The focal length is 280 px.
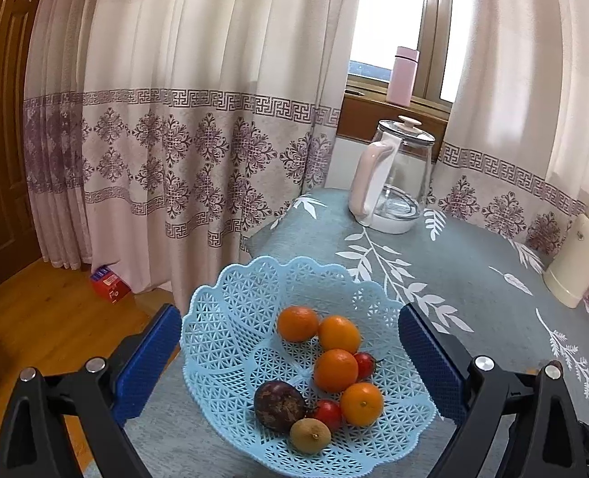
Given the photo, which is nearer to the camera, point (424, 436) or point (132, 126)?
point (424, 436)

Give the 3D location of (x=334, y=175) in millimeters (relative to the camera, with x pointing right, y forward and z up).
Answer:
(109, 736, 173)

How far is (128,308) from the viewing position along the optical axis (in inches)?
41.68

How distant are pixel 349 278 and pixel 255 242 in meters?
0.443

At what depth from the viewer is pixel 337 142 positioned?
696 millimetres

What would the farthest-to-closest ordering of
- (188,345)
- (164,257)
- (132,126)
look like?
(164,257) → (132,126) → (188,345)

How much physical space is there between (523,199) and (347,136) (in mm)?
510

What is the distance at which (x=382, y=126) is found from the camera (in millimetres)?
438

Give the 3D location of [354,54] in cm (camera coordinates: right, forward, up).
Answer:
(18.9, 69.8, 56.3)

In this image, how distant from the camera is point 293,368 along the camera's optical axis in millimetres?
231

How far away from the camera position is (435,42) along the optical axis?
582 mm

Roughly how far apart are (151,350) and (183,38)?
0.749 m

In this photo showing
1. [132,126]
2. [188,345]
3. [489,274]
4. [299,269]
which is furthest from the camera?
[132,126]

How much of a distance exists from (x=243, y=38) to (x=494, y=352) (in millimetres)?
799

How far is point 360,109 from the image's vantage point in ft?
2.047

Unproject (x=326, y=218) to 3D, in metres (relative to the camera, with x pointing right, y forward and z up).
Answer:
(0.055, 0.477, 0.035)

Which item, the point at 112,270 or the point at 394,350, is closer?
the point at 394,350

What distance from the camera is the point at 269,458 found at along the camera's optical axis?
0.418ft

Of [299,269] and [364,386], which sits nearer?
[364,386]

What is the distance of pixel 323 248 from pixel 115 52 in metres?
0.984

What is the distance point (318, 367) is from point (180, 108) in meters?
0.690

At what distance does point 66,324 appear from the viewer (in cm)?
87.5

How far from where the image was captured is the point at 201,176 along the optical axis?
2.480ft
